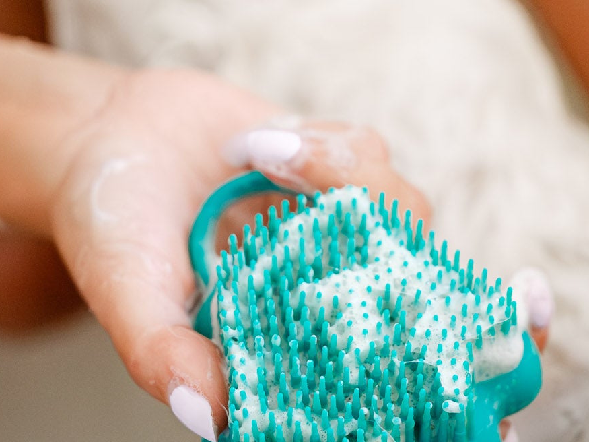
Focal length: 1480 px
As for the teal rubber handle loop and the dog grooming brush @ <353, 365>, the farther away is the teal rubber handle loop.
